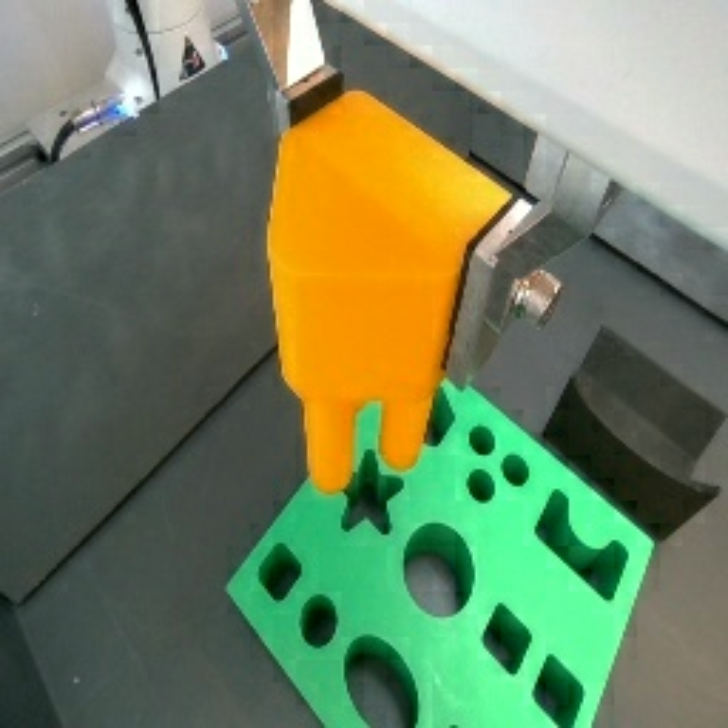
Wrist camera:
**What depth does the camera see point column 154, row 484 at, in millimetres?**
416

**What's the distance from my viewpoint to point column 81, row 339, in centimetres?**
34.3

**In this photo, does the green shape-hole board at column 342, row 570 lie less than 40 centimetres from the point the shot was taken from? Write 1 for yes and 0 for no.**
1

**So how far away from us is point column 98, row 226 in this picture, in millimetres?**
333

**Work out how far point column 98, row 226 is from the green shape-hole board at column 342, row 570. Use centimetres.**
26.7

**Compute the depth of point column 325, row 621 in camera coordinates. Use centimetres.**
35.3

